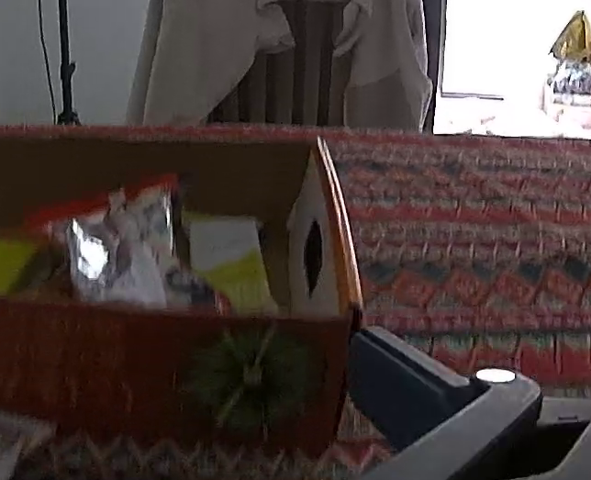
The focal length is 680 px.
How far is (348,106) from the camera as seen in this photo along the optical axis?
125.5 cm

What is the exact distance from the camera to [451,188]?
592mm

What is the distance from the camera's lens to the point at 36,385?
0.864 feet

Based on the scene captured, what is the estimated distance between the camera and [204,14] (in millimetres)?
1205

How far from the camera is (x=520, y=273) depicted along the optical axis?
447 millimetres

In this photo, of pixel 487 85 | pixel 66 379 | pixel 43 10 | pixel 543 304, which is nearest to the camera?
pixel 66 379

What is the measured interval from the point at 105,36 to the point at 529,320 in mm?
1759

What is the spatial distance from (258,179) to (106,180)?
10.6 centimetres

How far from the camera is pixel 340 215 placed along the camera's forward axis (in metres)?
0.34

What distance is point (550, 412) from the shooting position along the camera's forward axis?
0.09 meters

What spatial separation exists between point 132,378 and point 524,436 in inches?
7.85

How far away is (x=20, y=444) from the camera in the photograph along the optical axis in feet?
0.82

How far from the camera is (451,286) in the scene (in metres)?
0.43

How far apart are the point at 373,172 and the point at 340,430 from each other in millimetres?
357

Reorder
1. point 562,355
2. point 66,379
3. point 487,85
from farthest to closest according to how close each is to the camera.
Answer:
point 487,85
point 562,355
point 66,379

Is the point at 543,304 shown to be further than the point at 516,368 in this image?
Yes

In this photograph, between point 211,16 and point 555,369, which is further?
point 211,16

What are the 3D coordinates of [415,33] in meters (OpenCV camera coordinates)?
(0.230, -0.366, 1.197)

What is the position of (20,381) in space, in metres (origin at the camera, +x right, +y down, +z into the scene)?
(-0.111, 0.061, 0.263)

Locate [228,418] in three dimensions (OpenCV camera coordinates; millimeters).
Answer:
(-25, 73, 272)

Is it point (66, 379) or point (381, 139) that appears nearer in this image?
point (66, 379)

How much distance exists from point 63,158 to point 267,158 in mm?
143

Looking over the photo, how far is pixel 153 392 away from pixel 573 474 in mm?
216
